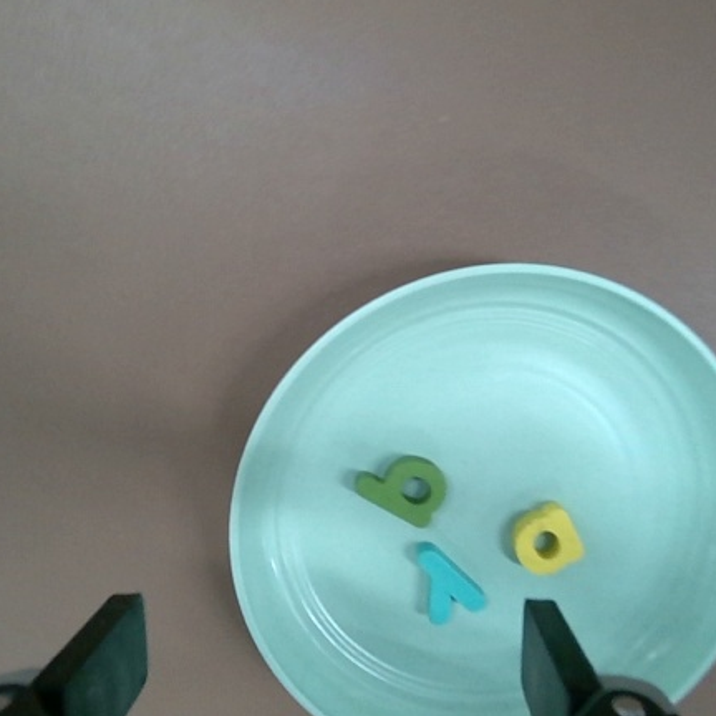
Question for the scene: gripper goes 66 millimetres ahead in its facing direction — is the green plate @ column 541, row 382 still beyond it? (yes/no)
=> Yes.
how far left right up down to get on the green plate
=> 73 millimetres to the right; 49 millimetres up.
